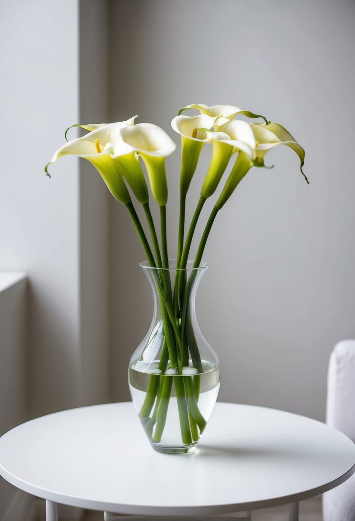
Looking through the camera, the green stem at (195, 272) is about 1.24 m away.
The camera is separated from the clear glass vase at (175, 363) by 1.23 m.
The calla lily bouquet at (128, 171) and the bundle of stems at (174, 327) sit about 0.22 m from each other.
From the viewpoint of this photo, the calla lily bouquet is 1.20 m away.
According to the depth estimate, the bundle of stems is 1.23 m from the camera.
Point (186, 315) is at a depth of 1.24 m.
